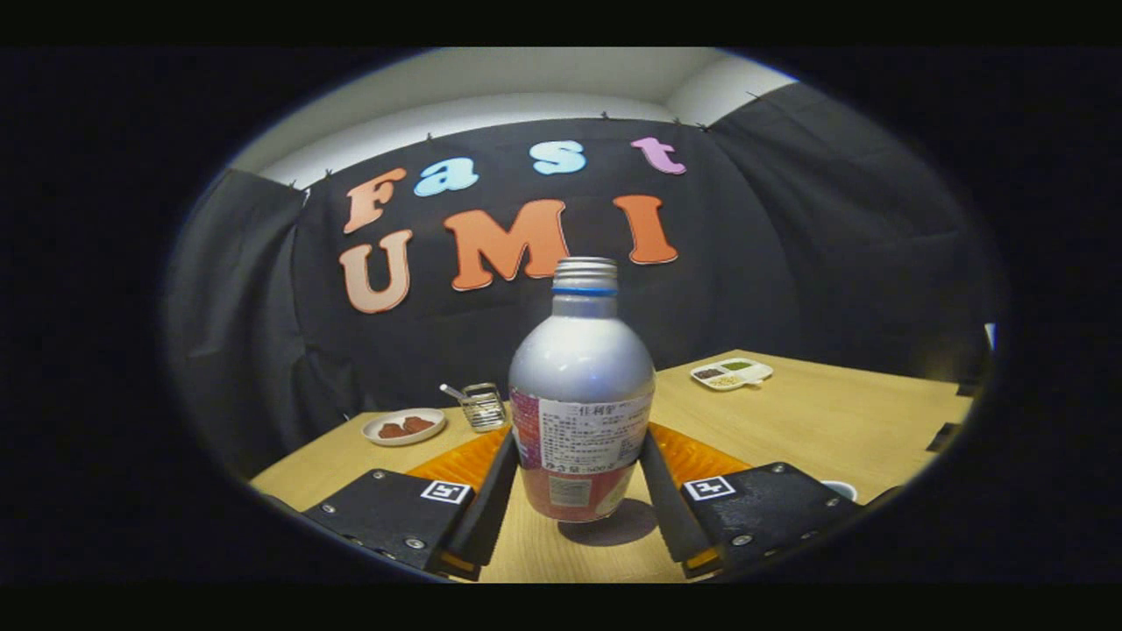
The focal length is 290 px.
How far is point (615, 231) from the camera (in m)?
0.905
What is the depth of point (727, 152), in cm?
88.0
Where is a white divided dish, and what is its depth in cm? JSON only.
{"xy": [732, 373], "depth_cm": 59.9}
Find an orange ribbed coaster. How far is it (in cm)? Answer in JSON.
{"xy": [701, 456], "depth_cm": 9.9}
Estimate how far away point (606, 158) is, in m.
0.883
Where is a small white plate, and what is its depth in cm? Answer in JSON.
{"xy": [404, 427], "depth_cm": 60.2}
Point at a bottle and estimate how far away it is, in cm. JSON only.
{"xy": [580, 394], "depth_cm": 10.3}
